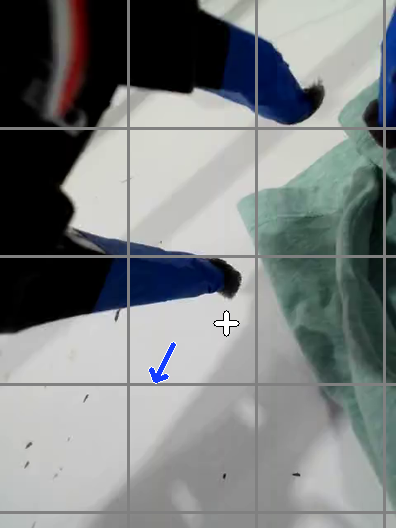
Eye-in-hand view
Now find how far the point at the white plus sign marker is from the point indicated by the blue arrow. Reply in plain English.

The distance of the point indicated by the blue arrow from the point at the white plus sign marker is about 4.0 cm.

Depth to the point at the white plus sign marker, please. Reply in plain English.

The camera is separated from the point at the white plus sign marker by 16.9 cm.

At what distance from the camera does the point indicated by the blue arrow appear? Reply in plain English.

The camera sees the point indicated by the blue arrow at a depth of 17.5 cm.

